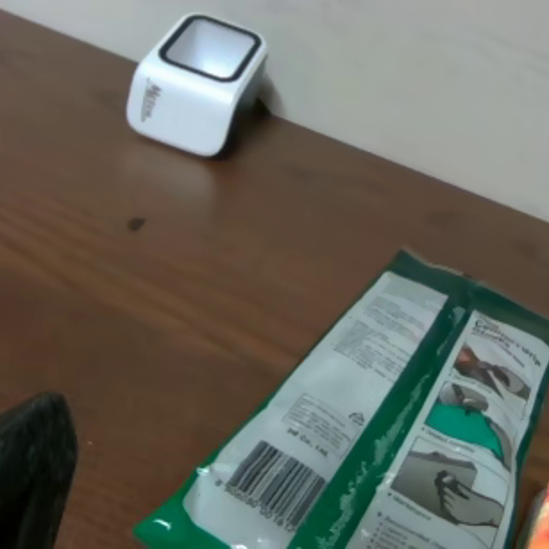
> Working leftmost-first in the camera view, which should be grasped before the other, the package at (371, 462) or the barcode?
the barcode
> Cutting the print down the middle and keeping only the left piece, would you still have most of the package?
no
